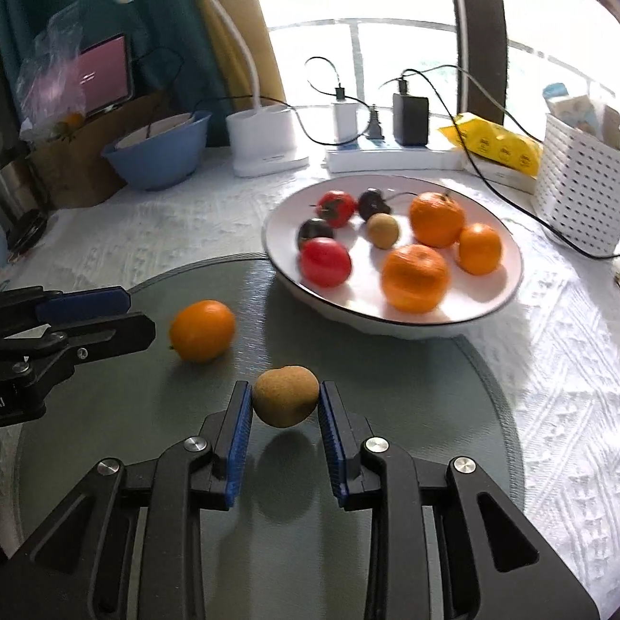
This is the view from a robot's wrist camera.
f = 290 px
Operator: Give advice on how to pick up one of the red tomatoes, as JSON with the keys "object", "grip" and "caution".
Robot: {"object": "red tomato", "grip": "close the fingers gently around its sides", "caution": "avoid squeezing hard, as the skin can split"}
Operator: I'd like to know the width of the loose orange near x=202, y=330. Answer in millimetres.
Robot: About 39 millimeters
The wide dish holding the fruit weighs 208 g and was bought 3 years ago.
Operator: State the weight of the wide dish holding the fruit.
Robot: 208 g
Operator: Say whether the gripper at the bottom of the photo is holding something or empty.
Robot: It is holding a small, round brown item between its fingertips.
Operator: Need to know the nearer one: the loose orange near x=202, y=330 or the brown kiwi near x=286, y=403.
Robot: The brown kiwi
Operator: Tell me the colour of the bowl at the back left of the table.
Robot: The bowl is blue.
